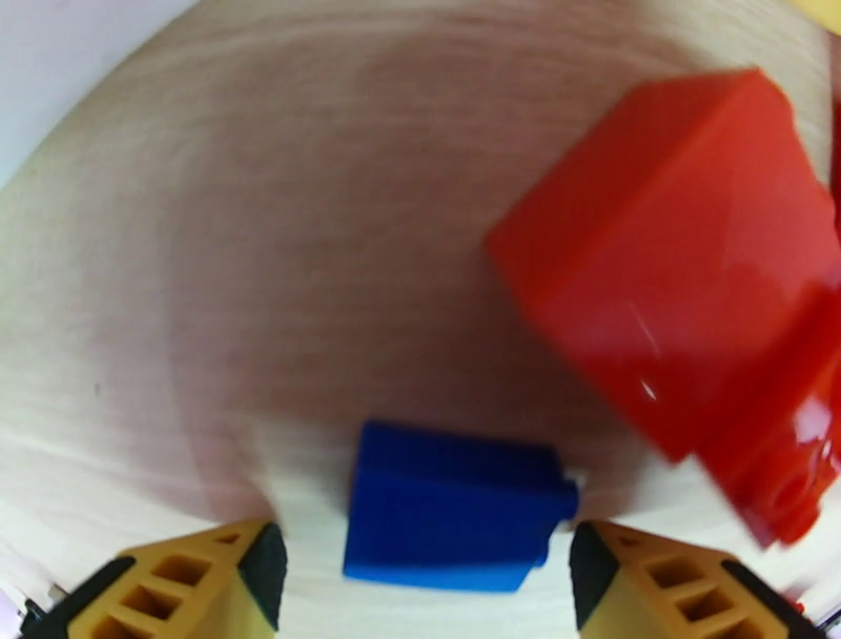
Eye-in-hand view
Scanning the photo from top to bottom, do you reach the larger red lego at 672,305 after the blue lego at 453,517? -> No
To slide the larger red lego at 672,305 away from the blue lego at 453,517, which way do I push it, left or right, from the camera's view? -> Right
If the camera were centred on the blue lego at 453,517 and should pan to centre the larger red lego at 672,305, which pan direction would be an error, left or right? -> Left
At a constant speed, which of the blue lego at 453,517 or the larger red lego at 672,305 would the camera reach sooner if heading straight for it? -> The larger red lego
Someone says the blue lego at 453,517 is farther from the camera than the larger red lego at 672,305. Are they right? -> Yes
